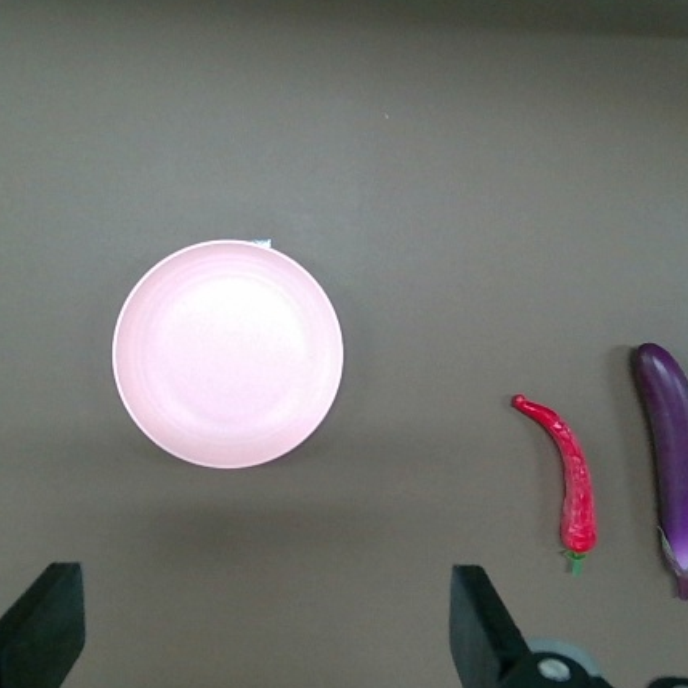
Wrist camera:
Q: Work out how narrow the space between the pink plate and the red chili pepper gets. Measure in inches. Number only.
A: 6.5
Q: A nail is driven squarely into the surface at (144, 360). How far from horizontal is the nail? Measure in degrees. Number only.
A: 68
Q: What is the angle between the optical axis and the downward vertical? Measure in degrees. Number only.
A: 8
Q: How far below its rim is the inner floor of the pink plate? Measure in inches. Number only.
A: 0.7
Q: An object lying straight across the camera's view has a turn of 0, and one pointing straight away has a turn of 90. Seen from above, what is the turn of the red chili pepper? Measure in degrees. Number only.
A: 70
